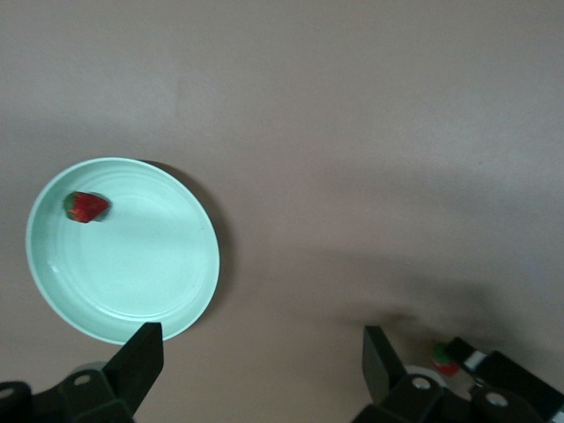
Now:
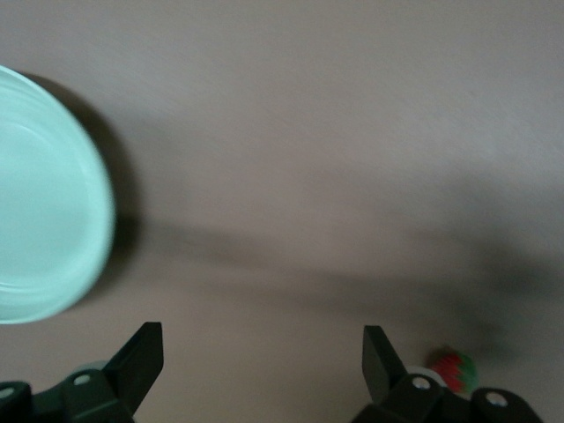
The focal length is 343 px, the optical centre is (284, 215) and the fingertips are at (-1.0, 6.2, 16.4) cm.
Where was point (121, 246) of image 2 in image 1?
[222, 274]
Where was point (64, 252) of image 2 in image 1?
[184, 283]
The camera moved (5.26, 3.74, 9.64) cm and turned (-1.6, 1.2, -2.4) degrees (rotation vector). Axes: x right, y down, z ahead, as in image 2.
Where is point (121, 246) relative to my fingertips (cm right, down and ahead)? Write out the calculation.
Match in image 1: (222, 274)
Lens distortion: small
With the camera's turn undone = (222, 274) rotated by (1.6, -1.2, 2.4) degrees = (213, 262)
Shift in x = 213 - 121 = 92 px
Pixels from centre = 213 - 284 = -71 px
Depth = (focal length * move right - pixels from centre * move ahead) / shift = (343 * 5.26 - (-71) * 9.64) / 92 = (1804.18 - (-684.44)) / 92 = 2488.62 / 92 = 27.1 cm
Right of the camera ~ -13.0 cm
Down from the camera ~ 2.5 cm
Offset = (right, down, depth) - fingertips = (-13.0, 2.5, 27.1) - (-1.0, 6.2, 16.4) = (-12.0, -3.7, 10.7) cm
Would the fingertips close on that exact spot? no
